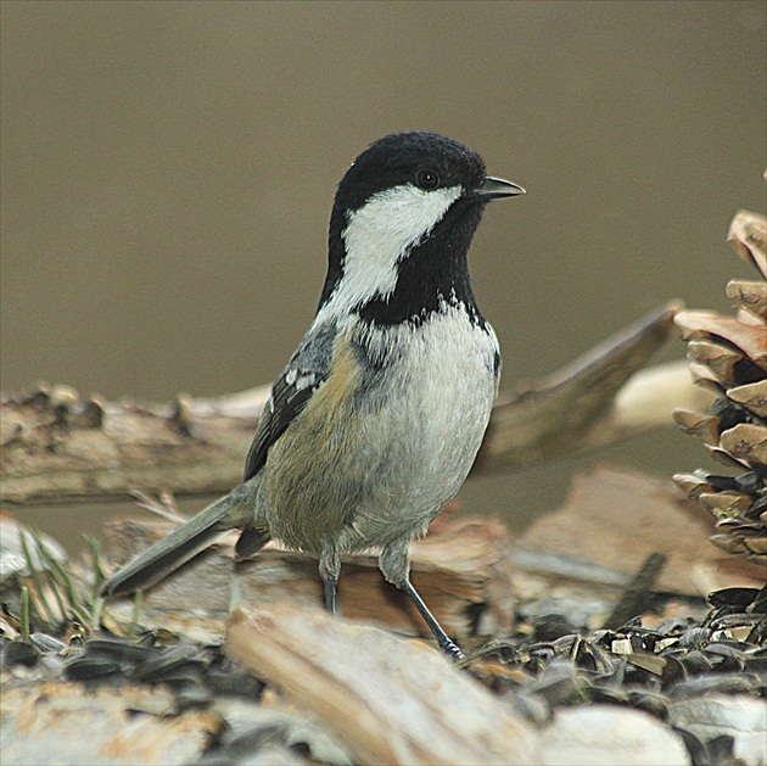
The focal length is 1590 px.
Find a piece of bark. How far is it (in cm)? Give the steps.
Position in the image: (365, 593)
Edges: (117, 557), (508, 582)
Size in the image = √((508 - 117)² + (582 - 557)²) = 392 px
Physical size ≈ 7.6 cm
Depth = focal length · physical size / size in the image = 1590 · 7.6 / 392 = 30.8 cm
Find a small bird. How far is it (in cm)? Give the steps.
Position in the image: (369, 380)
Edges: (325, 603), (464, 146)
Size in the image = √((464 - 325)² + (603 - 146)²) = 478 px
Physical size ≈ 8.7 cm
Depth = focal length · physical size / size in the image = 1590 · 8.7 / 478 = 28.9 cm
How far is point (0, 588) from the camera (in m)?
0.283
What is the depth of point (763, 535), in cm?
27.6
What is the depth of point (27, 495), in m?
0.336
